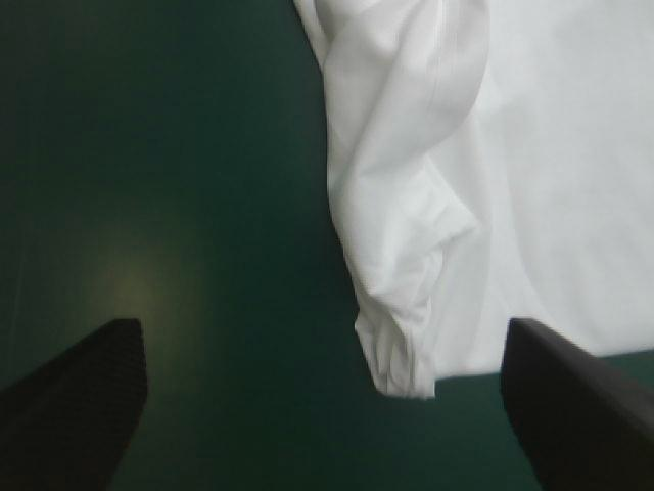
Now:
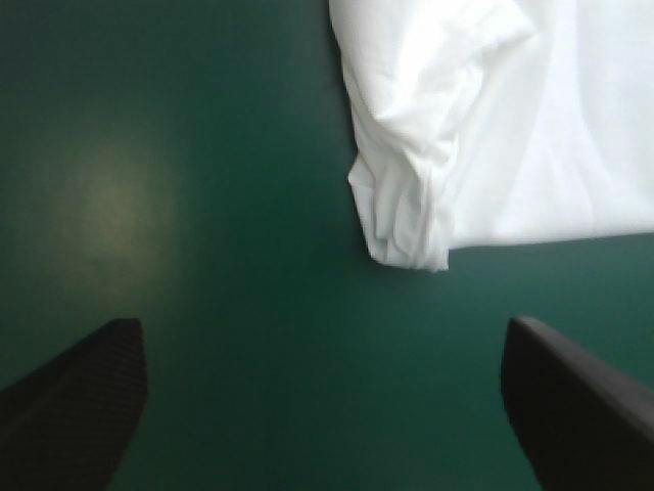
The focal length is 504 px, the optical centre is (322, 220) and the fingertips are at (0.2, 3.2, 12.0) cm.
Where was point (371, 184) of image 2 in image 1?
[371, 331]
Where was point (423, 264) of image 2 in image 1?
[415, 395]
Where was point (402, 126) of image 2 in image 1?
[387, 299]
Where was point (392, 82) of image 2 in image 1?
[379, 268]
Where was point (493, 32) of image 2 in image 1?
[445, 230]
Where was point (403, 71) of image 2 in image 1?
[385, 260]
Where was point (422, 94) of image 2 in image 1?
[400, 276]
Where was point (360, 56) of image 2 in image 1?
[355, 252]
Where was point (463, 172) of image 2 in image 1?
[437, 326]
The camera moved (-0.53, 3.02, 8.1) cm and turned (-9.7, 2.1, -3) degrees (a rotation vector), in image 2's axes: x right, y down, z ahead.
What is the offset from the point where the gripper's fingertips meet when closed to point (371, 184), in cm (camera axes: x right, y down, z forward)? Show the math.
In image 1: (371, 331)
Lens distortion: small
Corrected for the turn = (371, 331) rotated by (9.7, -2.1, 3) degrees = (348, 246)
Shift in y = 246 − 184 = 62 px
Pixels from centre = 246 − 220 = 26 px
Depth = (focal length × move down − pixels from centre × move ahead) ÷ shift = (504 × 3.02 − 26 × 8.1) ÷ 62 = (1522.08 − 210.6) ÷ 62 = 1311.48 ÷ 62 = 21.2 cm
Right of the camera = (x − centre x) × depth ÷ focal length = (371 − 322) × 21.2 ÷ 504 = 2.1 cm
Down from the camera = (y − centre y) × depth ÷ focal length = (184 − 220) × 21.2 ÷ 504 = -1.5 cm
Offset = (right, down, depth) − fingertips = (2.1, -1.5, 21.2) − (0.2, 3.2, 12.0) = (1.9, -4.7, 9.2) cm
Would closing now pinch that exact spot? no
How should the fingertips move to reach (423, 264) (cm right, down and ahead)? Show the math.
In image 1: (415, 395)
Lens distortion: small
Corrected for the turn = (415, 395) rotated by (9.7, -2.1, 3) degrees = (386, 307)
Shift in y = 307 − 264 = 43 px
Pixels from centre = 307 − 220 = 87 px
Depth = (focal length × move down − pixels from centre × move ahead) ÷ shift = (504 × 3.02 − 87 × 8.1) ÷ 43 = (1522.08 − 704.7) ÷ 43 = 817.38 ÷ 43 = 19.0 cm
Right of the camera = (x − centre x) × depth ÷ focal length = (423 − 322) × 19.0 ÷ 504 = 3.8 cm
Down from the camera = (y − centre y) × depth ÷ focal length = (264 − 220) × 19.0 ÷ 504 = 1.7 cm
Offset = (right, down, depth) − fingertips = (3.8, 1.7, 19.0) − (0.2, 3.2, 12.0) = (3.6, -1.5, 7.0) cm
Would closing now pinch that exact spot? no
